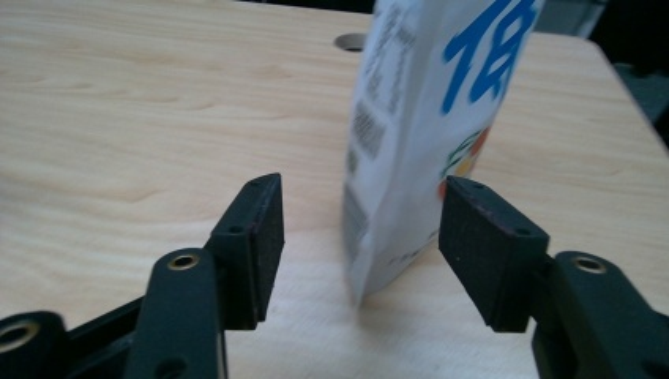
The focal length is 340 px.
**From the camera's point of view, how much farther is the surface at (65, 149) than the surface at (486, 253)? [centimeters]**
~15.8 cm

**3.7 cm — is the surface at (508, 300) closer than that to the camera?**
nope

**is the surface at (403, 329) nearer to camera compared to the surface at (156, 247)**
yep

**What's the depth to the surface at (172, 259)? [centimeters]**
~6.9 cm

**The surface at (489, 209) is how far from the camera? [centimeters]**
~8.2 cm

